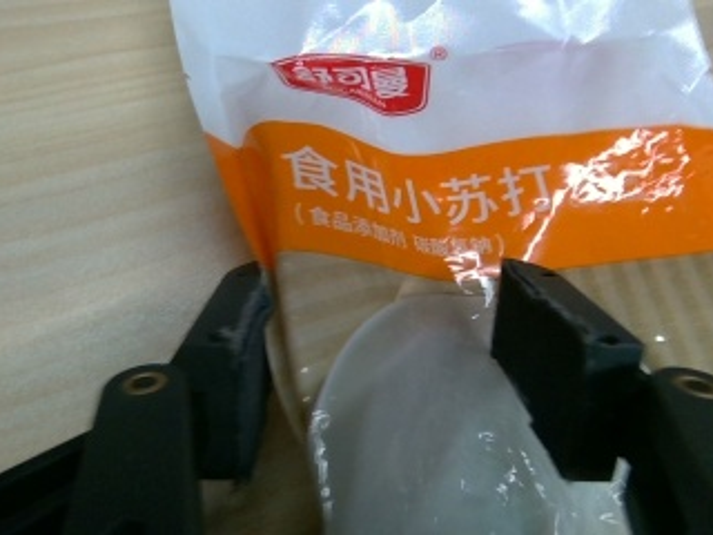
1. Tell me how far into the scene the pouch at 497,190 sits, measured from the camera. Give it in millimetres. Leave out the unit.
108
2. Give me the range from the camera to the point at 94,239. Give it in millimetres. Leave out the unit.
116
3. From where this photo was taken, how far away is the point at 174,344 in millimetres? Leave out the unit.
112
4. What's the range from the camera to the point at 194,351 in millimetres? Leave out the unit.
68
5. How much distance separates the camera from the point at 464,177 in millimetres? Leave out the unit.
108
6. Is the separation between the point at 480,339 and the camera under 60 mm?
No.
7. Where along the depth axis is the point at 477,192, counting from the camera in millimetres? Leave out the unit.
107
